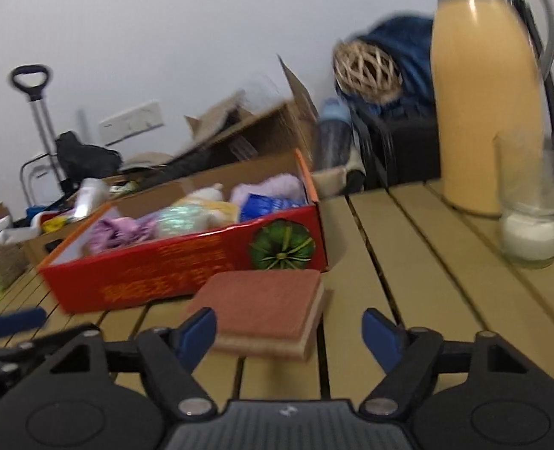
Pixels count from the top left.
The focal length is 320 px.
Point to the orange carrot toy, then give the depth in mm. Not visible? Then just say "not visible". not visible
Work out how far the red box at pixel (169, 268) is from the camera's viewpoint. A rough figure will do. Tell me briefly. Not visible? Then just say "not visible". Maybe 283mm.
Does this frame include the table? yes
